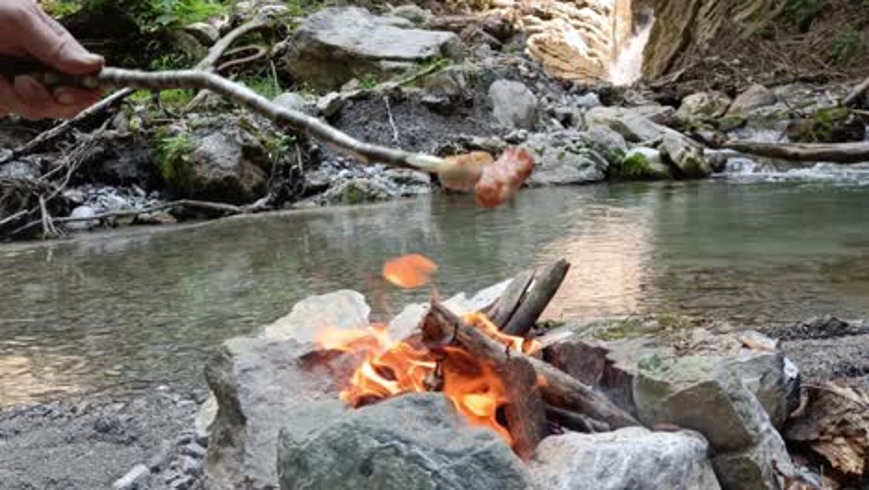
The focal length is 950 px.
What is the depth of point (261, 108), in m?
0.901
